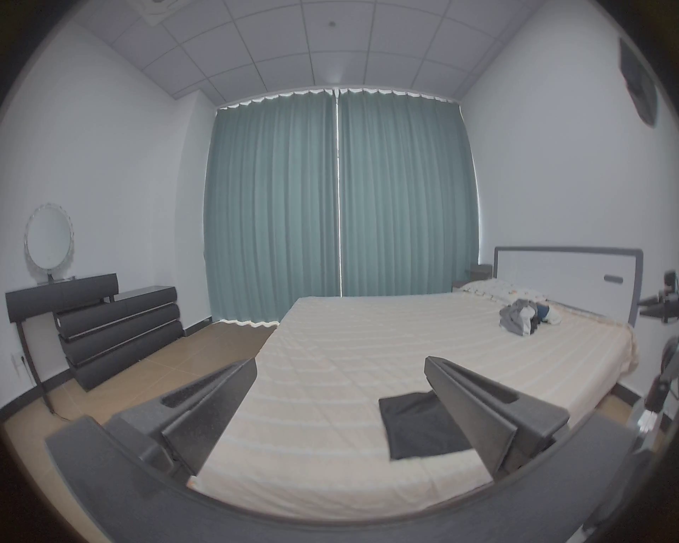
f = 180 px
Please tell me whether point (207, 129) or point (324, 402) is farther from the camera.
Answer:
Point (207, 129)
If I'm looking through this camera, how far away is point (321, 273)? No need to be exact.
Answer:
1.9 meters
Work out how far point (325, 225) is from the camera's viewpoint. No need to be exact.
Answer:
1.9 meters
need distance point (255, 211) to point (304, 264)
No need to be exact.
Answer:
0.8 meters
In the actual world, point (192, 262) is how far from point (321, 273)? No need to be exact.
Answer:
1.5 meters
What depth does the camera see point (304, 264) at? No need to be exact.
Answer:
1.9 meters
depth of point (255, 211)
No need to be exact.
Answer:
1.9 meters
